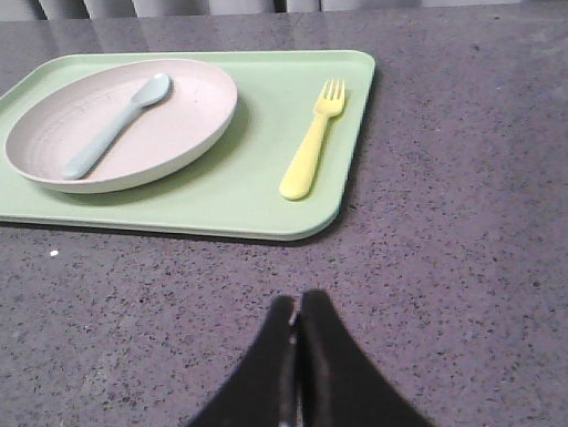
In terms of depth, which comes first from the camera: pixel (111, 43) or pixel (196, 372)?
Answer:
Pixel (196, 372) is in front.
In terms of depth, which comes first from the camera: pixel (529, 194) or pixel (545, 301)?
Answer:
Pixel (545, 301) is in front.
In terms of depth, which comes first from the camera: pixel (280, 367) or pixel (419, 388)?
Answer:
Pixel (280, 367) is in front.
